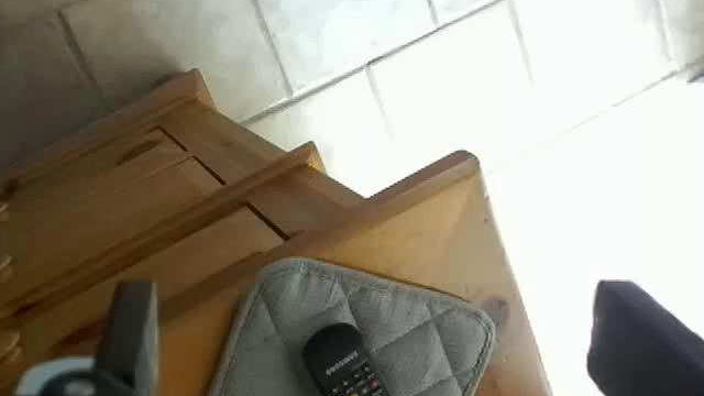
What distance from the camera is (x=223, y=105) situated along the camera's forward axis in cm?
139.5

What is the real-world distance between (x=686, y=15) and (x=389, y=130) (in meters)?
0.69

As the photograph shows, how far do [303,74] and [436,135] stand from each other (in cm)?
30.6

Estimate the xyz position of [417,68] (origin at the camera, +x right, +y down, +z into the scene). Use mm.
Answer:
(116, -240, 1541)

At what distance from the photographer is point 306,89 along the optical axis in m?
1.45

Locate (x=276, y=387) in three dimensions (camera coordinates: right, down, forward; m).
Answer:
(-0.054, 0.134, 0.567)

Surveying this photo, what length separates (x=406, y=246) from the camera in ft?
1.95

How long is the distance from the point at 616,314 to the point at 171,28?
4.114 ft

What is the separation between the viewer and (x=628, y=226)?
1873 mm

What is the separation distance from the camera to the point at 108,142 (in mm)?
1213

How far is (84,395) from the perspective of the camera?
0.11m

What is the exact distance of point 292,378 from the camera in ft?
1.87

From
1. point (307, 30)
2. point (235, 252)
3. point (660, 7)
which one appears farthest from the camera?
point (660, 7)

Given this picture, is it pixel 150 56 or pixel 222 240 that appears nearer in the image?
pixel 222 240

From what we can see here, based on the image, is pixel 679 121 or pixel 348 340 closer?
pixel 348 340

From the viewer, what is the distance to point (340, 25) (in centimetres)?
145.4

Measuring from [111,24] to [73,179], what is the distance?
316mm

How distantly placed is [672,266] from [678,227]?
0.10m

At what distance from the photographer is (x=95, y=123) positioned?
49.35 inches

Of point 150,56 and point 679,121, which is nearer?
point 150,56

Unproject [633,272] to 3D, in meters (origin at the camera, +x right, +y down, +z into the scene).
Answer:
(0.613, 0.166, 1.917)

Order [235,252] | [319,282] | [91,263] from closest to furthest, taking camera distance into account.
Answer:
1. [319,282]
2. [235,252]
3. [91,263]

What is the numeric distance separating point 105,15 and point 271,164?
589mm
